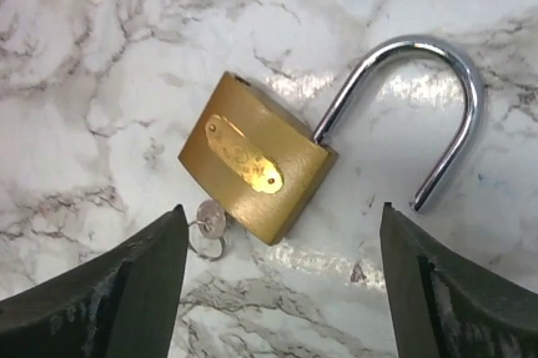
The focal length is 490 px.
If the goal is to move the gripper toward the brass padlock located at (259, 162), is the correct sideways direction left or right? Left
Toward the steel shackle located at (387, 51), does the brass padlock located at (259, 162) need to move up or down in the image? Up
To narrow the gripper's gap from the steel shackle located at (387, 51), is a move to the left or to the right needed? Right
